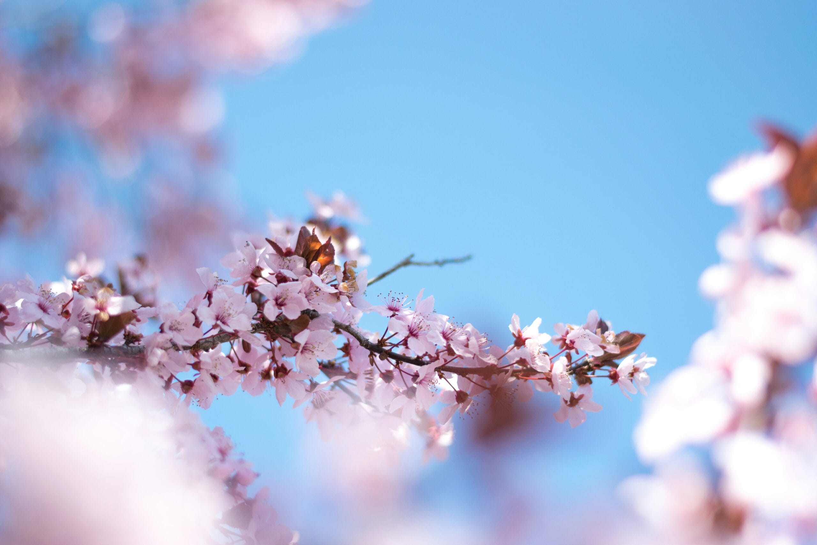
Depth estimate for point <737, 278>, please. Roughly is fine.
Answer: 14 centimeters
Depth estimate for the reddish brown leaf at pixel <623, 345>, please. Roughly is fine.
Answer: 23 centimeters
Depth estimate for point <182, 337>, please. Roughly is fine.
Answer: 21 centimeters
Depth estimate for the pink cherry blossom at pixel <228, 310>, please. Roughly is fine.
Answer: 21 centimeters
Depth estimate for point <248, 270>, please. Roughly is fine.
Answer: 22 centimeters
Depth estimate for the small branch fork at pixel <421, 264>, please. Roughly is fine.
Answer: 28 centimeters
